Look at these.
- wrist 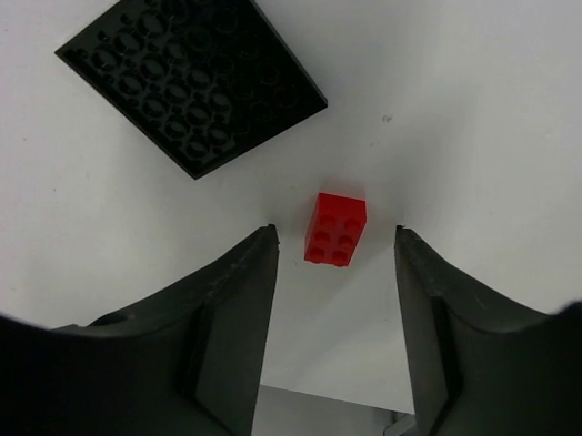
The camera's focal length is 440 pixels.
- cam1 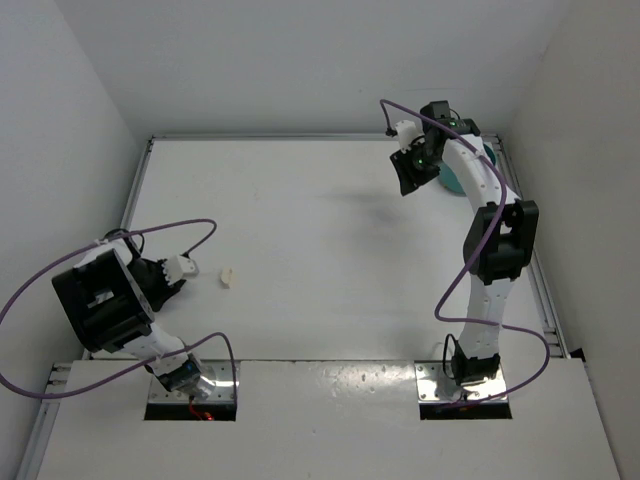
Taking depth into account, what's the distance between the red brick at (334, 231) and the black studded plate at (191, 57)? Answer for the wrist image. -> My estimate is 2.6 inches.
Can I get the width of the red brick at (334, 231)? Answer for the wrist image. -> 0.7 inches, roughly.
